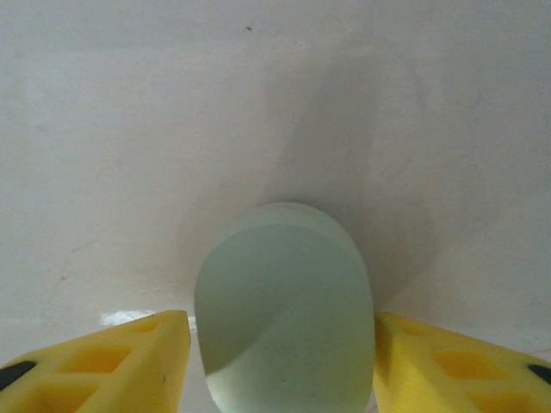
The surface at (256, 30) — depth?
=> Maybe 7.9cm.
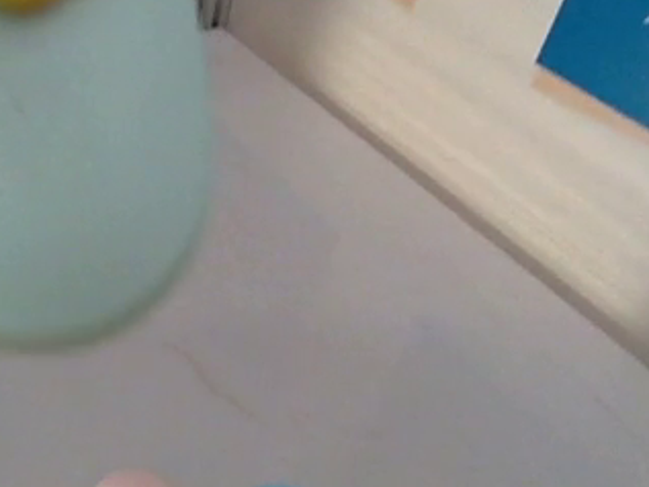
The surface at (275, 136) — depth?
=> Maybe 71.2cm.
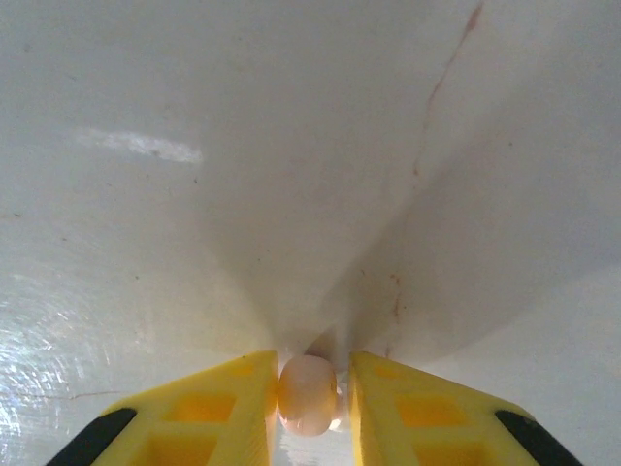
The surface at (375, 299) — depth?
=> Maybe 8.4cm.
